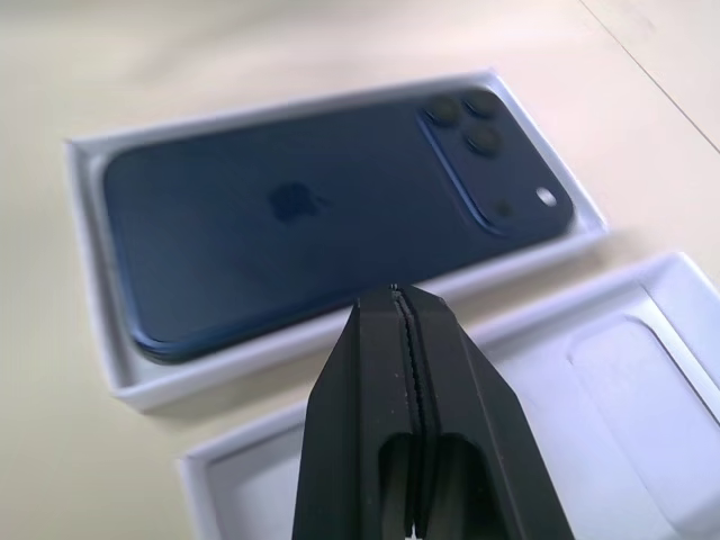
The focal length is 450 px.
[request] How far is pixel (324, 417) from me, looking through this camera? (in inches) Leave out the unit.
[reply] 2.5
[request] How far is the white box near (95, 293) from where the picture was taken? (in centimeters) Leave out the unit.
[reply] 12.9
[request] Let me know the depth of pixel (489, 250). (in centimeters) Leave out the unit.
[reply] 15.1
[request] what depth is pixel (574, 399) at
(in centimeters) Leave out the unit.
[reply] 14.2
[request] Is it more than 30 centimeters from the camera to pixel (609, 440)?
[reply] no
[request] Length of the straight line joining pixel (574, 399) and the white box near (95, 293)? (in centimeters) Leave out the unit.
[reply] 15.1
